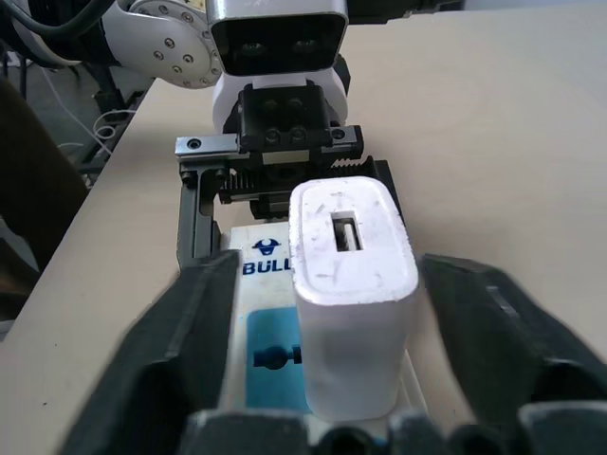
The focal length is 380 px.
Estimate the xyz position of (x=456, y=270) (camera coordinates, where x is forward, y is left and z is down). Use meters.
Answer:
(0.090, -0.038, 0.011)

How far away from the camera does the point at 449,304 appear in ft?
0.30

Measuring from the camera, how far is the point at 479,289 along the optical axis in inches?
3.11

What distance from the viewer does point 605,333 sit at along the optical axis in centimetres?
14.1

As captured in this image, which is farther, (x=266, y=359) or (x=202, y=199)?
(x=202, y=199)

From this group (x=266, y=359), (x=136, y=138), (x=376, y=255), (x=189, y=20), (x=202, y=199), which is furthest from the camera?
(x=136, y=138)

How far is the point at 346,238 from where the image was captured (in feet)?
0.30

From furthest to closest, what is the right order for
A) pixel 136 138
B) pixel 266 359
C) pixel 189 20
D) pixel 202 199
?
pixel 136 138
pixel 189 20
pixel 202 199
pixel 266 359

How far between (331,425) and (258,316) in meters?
0.04

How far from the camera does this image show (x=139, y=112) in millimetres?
348

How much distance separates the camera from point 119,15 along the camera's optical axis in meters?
0.21

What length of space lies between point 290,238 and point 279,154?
70 mm

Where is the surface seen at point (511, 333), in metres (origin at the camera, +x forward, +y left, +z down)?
(0.067, -0.038, 0.019)

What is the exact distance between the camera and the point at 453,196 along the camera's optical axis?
214 mm

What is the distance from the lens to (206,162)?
156mm

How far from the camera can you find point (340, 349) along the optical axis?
0.09 meters

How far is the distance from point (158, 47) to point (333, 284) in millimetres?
200

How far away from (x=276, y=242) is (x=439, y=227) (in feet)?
0.32

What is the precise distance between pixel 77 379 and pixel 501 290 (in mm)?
152

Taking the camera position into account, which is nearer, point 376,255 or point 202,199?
point 376,255

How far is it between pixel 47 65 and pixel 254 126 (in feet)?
0.62

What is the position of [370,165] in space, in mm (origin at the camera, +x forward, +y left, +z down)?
(162, -31, -27)

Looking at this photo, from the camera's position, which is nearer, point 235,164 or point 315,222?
point 315,222
